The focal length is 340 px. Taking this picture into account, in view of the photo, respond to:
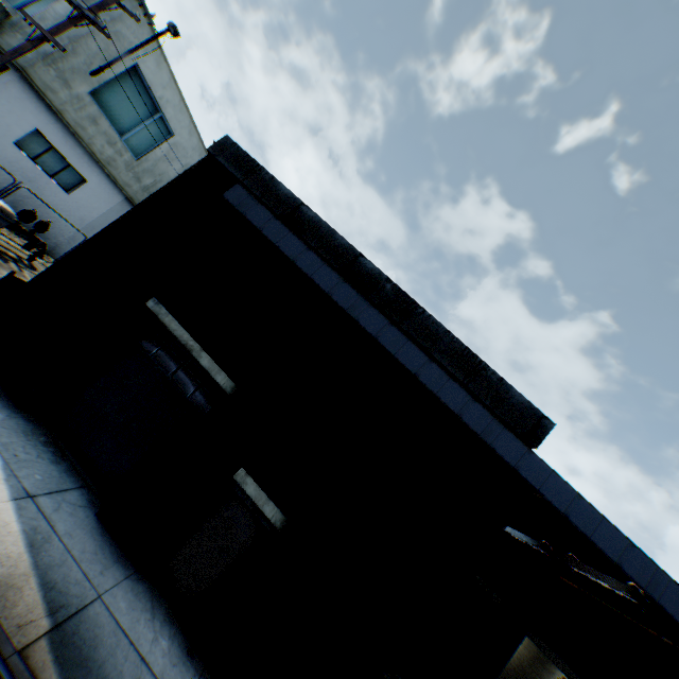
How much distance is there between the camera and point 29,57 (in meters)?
12.1

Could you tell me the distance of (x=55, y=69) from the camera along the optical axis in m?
12.5

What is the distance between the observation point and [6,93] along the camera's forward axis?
1216 centimetres

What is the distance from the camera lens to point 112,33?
12984mm

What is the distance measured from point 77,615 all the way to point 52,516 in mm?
1625

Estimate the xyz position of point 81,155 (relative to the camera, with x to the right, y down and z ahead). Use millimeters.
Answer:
(-11604, -8268, 15250)

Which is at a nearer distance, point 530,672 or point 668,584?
point 668,584

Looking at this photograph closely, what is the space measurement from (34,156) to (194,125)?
24.1 feet

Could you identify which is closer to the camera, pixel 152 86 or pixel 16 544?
pixel 16 544

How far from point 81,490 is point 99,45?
16117mm

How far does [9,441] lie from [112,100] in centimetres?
1561

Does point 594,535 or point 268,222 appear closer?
point 594,535

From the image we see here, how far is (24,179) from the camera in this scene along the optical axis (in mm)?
14352

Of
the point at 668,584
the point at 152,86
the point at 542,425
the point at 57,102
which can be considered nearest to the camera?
the point at 668,584

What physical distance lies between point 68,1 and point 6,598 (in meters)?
16.4

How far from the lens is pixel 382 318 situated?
5.74 metres

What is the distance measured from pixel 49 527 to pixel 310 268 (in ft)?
18.6

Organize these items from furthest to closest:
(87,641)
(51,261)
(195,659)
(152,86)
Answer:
(51,261) → (152,86) → (195,659) → (87,641)

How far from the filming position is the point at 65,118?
13.8 meters

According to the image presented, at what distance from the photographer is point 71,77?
513 inches

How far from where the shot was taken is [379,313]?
18.9ft

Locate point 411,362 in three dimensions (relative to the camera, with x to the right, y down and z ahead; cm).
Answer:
(117, 37, 554)

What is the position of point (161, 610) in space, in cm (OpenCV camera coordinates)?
(-294, 449, 562)
